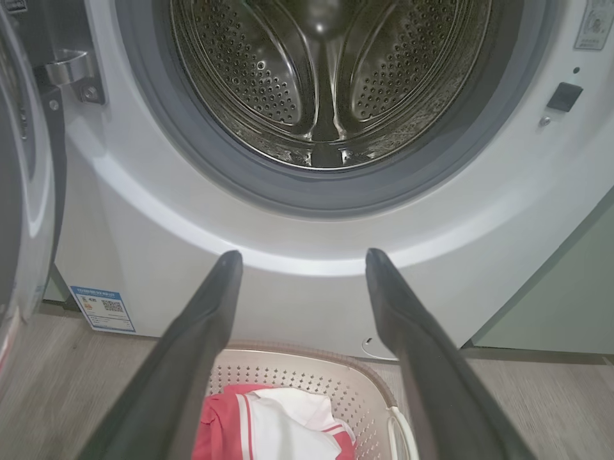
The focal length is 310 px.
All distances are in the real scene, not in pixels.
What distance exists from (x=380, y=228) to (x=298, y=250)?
0.11 m

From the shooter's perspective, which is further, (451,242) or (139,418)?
(451,242)

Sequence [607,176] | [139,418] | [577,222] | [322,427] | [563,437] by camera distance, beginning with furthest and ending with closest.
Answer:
[563,437]
[322,427]
[577,222]
[607,176]
[139,418]

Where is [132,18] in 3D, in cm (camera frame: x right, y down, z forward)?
(-13.5, -16.5, 24.4)

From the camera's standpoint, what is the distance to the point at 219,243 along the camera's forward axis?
1.281 ft

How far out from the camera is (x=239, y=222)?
378 millimetres

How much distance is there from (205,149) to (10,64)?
0.665 feet

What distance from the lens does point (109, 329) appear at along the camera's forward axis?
522 mm

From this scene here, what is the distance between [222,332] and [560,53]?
0.34 m

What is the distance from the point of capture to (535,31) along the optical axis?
23.9 cm

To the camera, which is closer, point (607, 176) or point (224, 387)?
point (607, 176)

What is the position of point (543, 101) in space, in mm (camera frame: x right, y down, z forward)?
(213, -116, 275)

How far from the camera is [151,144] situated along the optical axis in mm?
316

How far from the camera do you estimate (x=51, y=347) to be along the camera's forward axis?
52.2cm

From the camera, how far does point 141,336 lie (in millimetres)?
558

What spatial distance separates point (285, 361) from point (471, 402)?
1.329 feet

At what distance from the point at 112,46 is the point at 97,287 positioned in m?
0.33

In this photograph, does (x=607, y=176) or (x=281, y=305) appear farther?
(x=281, y=305)

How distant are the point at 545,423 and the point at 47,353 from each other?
90.1 centimetres

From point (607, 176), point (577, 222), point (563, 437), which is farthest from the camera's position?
point (563, 437)

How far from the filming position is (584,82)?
0.857 ft

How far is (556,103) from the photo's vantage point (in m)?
0.27

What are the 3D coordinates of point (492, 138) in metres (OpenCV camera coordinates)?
(0.182, -0.091, 0.303)
